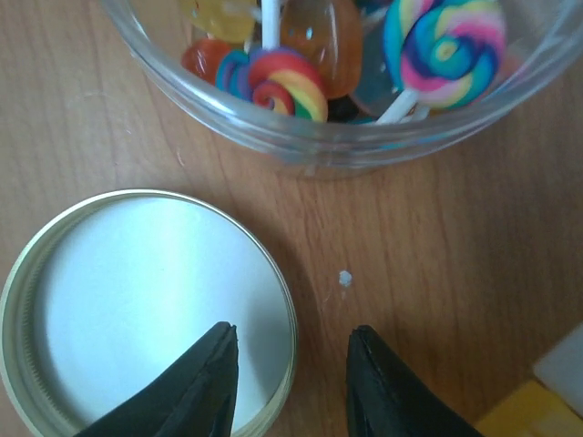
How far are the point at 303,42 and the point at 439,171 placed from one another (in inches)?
2.33

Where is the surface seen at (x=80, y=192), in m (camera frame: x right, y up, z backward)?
(-0.065, 0.008, -0.110)

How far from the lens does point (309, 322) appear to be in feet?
0.36

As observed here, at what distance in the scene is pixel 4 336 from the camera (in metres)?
0.11

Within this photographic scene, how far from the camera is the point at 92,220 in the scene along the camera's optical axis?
108mm

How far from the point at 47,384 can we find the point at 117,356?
25 millimetres

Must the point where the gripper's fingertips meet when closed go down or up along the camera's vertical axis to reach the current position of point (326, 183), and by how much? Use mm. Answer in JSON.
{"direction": "up", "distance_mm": 44}

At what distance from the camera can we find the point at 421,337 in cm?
11.1

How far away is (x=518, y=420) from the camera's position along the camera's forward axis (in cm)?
7.9

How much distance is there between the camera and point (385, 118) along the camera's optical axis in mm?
71

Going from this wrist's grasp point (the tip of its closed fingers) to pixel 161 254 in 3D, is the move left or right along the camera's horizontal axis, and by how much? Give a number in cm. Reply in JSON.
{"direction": "left", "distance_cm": 4.1}

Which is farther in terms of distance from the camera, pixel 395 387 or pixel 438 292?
pixel 438 292

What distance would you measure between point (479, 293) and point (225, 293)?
78mm

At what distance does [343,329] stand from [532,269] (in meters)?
0.06

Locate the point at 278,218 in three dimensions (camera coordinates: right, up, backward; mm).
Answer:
(-4, 0, -109)

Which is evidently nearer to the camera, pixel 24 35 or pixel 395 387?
pixel 395 387

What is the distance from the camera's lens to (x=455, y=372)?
0.11m

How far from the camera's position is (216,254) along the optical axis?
0.353 feet

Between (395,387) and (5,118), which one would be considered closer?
(395,387)

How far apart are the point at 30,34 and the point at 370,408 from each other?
0.14 metres

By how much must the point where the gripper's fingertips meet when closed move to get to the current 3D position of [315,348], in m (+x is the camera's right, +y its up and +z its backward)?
(0.006, -0.007, -0.016)

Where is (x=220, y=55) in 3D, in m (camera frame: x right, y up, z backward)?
(-0.018, 0.041, -0.091)

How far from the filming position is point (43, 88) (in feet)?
0.35

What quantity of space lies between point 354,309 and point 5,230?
0.11 meters

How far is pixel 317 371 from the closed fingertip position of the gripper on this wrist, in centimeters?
2.3
